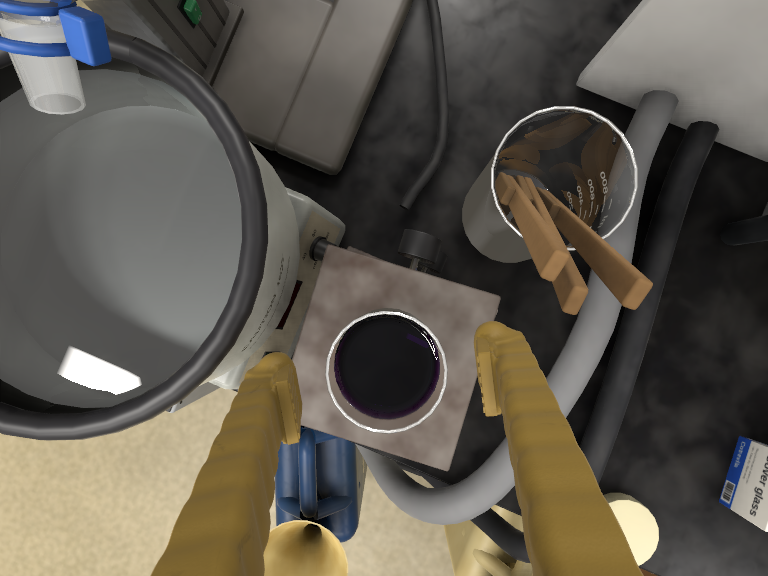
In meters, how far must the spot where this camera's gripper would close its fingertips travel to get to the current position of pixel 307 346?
0.089

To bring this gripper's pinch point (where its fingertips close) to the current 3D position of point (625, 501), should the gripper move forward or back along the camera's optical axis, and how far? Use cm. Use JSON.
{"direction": "forward", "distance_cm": 18.9}

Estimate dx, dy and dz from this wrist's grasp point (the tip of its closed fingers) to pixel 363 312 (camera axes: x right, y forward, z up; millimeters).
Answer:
(-17, 67, 30)

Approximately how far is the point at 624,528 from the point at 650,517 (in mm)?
29

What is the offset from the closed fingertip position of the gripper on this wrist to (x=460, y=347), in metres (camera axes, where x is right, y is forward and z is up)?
(0.054, 0.065, 0.005)

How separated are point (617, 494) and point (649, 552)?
0.061m

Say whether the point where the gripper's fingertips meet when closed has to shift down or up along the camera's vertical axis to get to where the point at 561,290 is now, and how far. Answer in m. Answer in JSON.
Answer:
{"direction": "up", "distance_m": 0.047}

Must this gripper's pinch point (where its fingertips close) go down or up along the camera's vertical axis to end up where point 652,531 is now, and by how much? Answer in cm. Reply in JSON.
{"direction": "down", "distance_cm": 20.6}

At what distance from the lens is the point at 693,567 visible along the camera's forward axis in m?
0.431

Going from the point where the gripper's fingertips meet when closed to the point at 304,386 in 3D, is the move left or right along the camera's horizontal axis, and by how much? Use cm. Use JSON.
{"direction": "left", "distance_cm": 6.0}

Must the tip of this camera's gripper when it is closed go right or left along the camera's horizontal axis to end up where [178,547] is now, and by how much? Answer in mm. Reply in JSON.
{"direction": "left", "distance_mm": 50}

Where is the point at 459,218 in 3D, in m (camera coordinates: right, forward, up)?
(0.084, 0.443, 0.077)

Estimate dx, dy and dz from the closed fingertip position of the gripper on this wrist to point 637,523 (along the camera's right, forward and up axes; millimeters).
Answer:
(263, 189, -198)

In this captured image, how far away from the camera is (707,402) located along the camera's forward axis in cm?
43.3

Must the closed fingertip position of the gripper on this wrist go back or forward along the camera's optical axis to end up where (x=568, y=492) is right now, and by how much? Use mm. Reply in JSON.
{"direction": "back", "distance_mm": 137}

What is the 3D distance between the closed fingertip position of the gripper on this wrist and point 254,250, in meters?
0.105

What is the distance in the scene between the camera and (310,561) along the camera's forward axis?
0.785 metres

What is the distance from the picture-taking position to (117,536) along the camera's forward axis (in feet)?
4.101

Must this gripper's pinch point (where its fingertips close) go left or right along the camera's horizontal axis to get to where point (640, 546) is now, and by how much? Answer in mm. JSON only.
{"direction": "right", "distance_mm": 266}

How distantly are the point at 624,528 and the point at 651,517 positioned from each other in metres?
0.030
